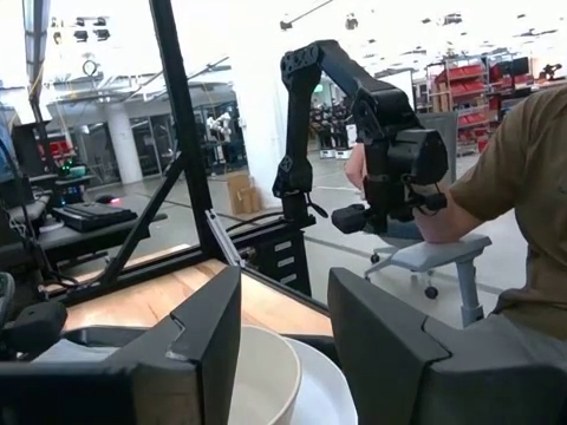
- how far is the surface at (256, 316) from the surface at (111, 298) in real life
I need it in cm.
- 30.5 centimetres
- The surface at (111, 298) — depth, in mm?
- 666 millimetres
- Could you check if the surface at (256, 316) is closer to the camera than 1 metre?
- Yep
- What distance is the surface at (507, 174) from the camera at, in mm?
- 555 millimetres
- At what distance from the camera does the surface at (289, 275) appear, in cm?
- 89.1 centimetres
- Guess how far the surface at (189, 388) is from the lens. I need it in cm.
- 5.0 centimetres
